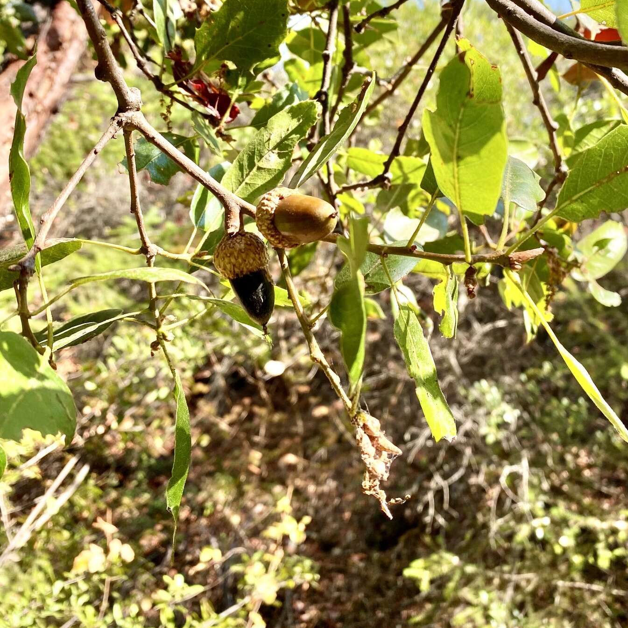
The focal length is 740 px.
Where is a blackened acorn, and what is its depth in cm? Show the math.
Location: (247, 273)
Endpoints: (232, 235), (266, 322)
Size in pixels = sqrt((266 - 232)^2 + (322 - 235)^2) = 93 px
Actual size ≈ 3.3 cm
Distance from the camera = focal length * actual size / size in pixels = 740 * 3.3 / 93 = 26.3 cm
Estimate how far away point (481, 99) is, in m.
0.22
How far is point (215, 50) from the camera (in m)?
0.33
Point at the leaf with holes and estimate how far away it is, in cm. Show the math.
Location: (469, 132)
Endpoints: (463, 38), (472, 213)
Size in pixels = sqrt((472 - 463)^2 + (213 - 38)^2) = 175 px
Actual size ≈ 5.2 cm
Distance from the camera = focal length * actual size / size in pixels = 740 * 5.2 / 175 = 22.0 cm
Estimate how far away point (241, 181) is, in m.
0.29
